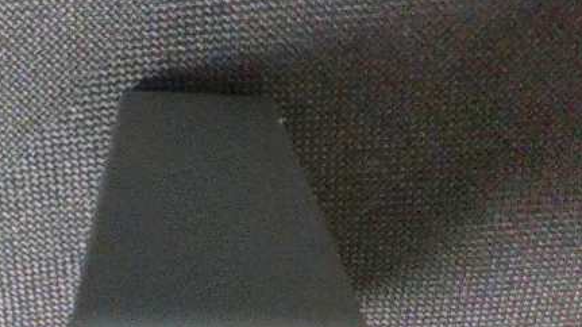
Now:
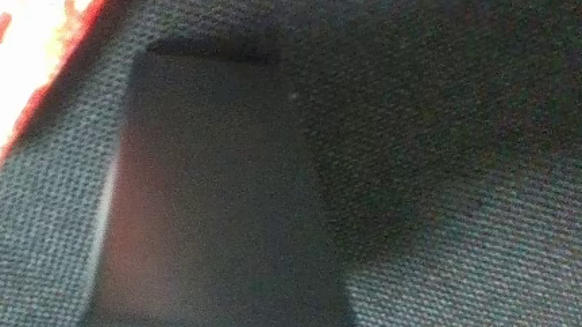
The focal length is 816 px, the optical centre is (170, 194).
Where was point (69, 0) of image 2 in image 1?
out of view
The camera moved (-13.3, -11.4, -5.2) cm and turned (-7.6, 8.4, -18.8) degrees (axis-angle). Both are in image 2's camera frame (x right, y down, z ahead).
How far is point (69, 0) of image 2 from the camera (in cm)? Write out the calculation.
Same point in image 1: out of view, so can't triangulate
Depth ≈ 13.9 cm
